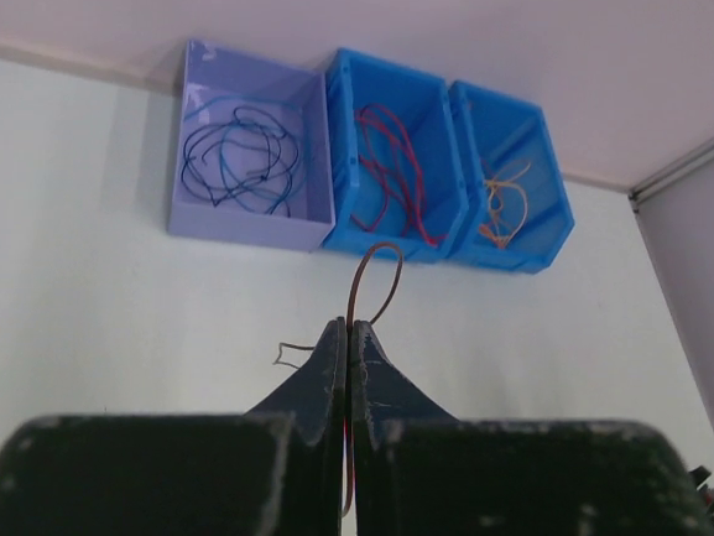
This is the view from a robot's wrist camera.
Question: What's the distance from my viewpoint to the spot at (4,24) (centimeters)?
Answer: The depth is 51.2 centimeters.

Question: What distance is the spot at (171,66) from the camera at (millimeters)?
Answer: I'd estimate 582 millimeters.

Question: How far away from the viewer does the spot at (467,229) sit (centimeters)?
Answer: Its depth is about 58.6 centimeters.

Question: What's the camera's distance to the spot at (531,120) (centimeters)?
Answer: About 70.3 centimeters from the camera.

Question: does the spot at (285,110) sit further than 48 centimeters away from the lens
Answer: Yes.

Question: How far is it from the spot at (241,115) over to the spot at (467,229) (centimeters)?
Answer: It's about 32.1 centimeters.

